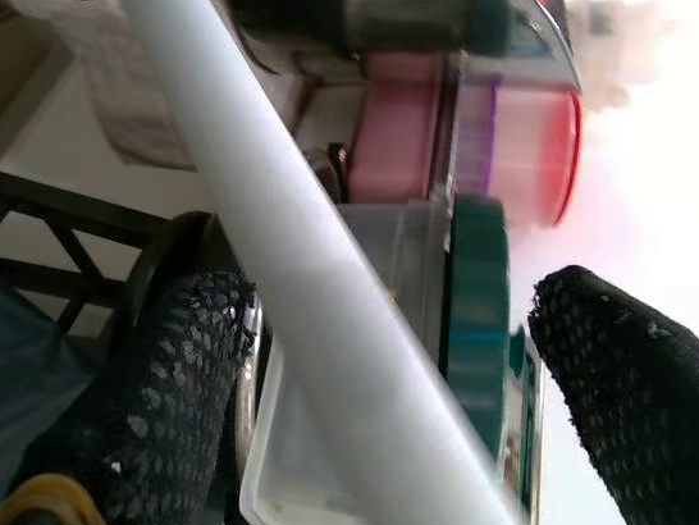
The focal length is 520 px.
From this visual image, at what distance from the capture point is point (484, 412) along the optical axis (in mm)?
393

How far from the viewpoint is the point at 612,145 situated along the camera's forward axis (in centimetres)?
90.7

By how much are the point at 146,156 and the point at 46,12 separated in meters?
0.199

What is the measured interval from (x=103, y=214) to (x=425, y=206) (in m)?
0.347

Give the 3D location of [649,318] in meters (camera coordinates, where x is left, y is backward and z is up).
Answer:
(-0.043, -0.074, -0.008)

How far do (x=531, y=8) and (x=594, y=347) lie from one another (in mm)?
425

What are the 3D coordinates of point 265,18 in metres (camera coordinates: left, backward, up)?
(0.076, -0.468, 0.222)

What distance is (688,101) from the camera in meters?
0.926

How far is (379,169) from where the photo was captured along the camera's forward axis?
650 millimetres

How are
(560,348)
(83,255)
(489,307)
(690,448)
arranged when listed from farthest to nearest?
(83,255) → (489,307) → (560,348) → (690,448)

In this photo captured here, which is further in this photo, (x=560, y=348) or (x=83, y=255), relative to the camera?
(x=83, y=255)

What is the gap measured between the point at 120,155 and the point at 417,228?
1.317 feet

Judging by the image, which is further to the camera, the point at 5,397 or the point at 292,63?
the point at 292,63

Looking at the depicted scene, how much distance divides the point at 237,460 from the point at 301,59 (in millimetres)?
377

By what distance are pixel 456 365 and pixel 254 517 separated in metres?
0.197

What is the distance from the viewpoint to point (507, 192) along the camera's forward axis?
0.761 meters

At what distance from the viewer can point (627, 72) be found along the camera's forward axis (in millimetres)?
963

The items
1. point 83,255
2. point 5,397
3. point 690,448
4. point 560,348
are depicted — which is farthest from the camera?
point 83,255

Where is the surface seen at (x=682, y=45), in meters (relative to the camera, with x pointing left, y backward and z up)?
(-0.626, -0.972, 0.408)

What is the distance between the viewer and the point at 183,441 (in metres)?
0.069

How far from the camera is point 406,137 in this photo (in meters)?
0.658

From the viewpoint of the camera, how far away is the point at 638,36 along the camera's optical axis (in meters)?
0.991

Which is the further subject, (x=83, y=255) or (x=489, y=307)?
(x=83, y=255)
